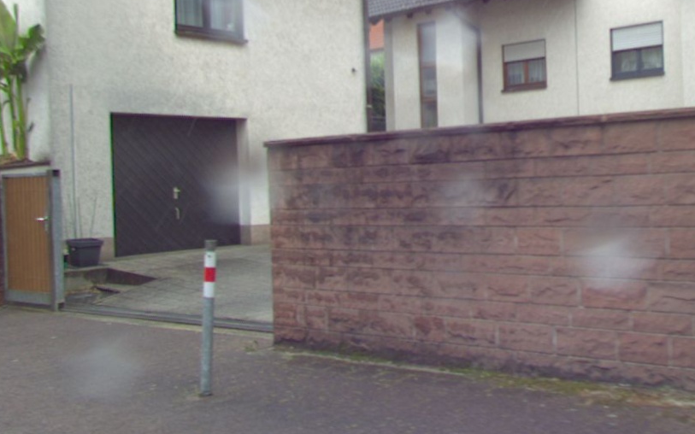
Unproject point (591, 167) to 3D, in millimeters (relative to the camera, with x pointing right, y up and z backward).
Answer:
(1556, 301, -5268)

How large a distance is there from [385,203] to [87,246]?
7346 millimetres

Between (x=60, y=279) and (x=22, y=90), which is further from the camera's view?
(x=22, y=90)

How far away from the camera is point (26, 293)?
35.8 feet

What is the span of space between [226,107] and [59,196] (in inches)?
174

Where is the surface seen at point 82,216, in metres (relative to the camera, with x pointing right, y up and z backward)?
(-3.71, 0.02, -12.78)

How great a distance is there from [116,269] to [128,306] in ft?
7.21

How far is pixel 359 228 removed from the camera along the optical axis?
667 centimetres

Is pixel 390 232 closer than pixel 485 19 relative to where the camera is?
Yes

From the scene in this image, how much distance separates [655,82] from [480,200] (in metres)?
15.9

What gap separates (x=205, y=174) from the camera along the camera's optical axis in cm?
1452

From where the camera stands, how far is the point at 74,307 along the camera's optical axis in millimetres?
11173

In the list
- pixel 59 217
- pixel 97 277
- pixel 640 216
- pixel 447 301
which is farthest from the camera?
pixel 97 277

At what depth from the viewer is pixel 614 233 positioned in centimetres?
515

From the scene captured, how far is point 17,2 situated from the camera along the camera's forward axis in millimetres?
12903

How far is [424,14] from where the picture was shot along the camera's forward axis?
934 inches

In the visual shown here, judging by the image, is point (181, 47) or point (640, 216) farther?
point (181, 47)

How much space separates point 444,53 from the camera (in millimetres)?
23808

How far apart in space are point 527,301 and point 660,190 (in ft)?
3.88

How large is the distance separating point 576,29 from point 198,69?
11.4 metres

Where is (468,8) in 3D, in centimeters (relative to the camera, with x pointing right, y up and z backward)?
(336, 557, -2306)

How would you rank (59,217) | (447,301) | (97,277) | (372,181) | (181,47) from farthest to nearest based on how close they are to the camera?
(181,47) > (97,277) > (59,217) > (372,181) > (447,301)

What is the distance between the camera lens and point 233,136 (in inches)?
586
